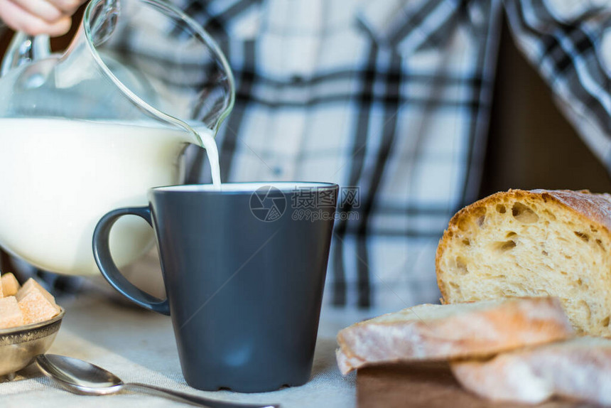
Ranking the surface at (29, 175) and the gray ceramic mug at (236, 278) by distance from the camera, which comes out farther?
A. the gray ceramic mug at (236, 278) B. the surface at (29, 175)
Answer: B.
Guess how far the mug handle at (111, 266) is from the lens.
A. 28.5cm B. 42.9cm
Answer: B.
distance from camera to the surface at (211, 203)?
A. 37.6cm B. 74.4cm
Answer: A.
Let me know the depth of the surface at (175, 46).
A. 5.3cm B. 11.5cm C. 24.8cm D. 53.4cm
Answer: D.
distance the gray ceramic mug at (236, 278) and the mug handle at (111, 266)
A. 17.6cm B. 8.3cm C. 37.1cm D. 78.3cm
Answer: B.
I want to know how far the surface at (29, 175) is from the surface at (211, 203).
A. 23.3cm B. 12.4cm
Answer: B.
